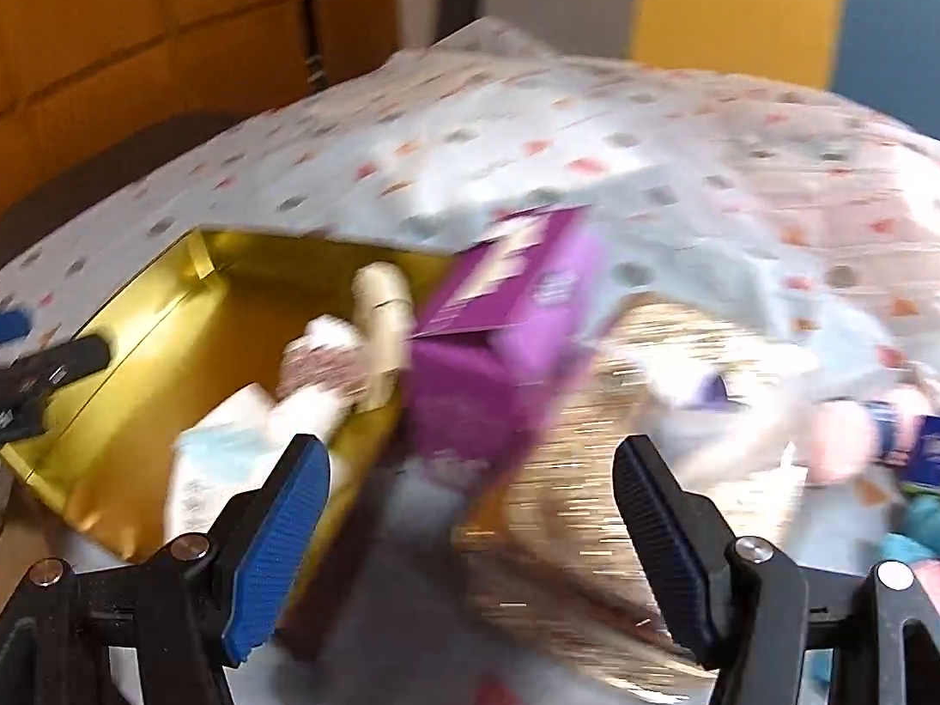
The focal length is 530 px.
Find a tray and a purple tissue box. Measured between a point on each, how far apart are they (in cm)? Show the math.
Tray: pixel (154, 300), depth: about 40.2 cm
Purple tissue box: pixel (499, 336), depth: about 19.4 cm
Difference in the image plane: about 28.6 cm
Depth difference = 40.2 - 19.4 = 20.8 cm
Distance = sqrt(difference in the image plane^2 + depth difference^2) = sqrt(28.6^2 + 20.8^2) = 35.4 cm
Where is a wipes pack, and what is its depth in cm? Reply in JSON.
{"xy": [208, 464], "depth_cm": 22.7}
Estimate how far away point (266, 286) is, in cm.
44.0
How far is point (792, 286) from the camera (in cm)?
40.6
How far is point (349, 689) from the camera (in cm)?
19.5
